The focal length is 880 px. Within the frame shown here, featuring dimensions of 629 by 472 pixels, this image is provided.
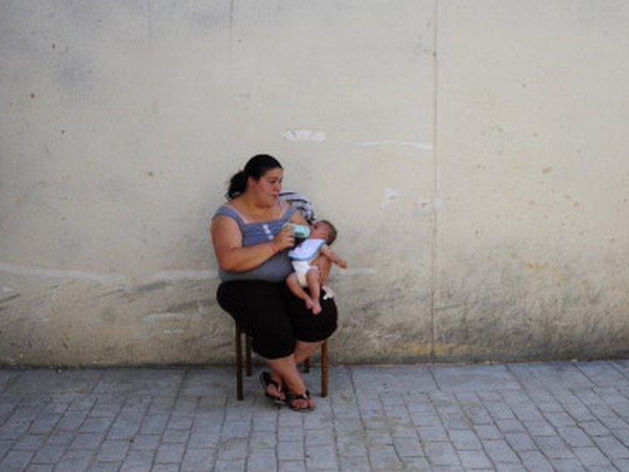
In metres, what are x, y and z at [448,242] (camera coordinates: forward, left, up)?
(5.70, -0.87, -0.04)

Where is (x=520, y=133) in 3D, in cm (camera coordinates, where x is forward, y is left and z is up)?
(562, -132, 65)

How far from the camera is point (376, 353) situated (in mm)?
5835

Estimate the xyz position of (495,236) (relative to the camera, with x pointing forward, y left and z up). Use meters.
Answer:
(5.72, -1.18, 0.00)

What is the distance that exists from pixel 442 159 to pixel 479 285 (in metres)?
0.87

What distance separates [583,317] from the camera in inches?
231

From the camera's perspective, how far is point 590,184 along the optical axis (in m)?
5.71

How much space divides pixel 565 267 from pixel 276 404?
214 centimetres

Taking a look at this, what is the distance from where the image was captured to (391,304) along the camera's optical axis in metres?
5.77

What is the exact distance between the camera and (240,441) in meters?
4.65

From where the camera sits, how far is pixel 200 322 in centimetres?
574

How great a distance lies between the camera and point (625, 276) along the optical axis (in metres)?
5.83

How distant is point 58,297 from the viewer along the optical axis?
5677 millimetres

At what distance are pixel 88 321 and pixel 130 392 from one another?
24.7 inches

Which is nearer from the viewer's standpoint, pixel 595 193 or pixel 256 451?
pixel 256 451

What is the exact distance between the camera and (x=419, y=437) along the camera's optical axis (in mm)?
4694

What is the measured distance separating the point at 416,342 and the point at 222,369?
1289 millimetres

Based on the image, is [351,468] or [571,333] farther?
[571,333]

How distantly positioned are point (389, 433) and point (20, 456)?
192 cm

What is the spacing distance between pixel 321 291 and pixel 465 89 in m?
1.58

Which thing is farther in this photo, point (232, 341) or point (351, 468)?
point (232, 341)
